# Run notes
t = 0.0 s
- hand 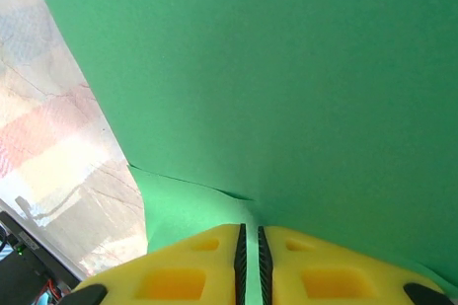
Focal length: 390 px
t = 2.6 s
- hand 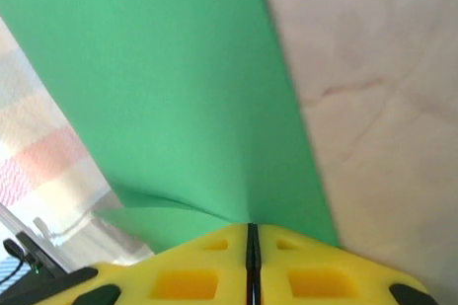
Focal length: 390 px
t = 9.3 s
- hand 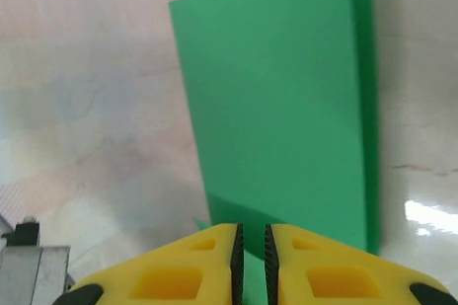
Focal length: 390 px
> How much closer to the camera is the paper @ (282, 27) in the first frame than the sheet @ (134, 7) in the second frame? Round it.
2 centimetres
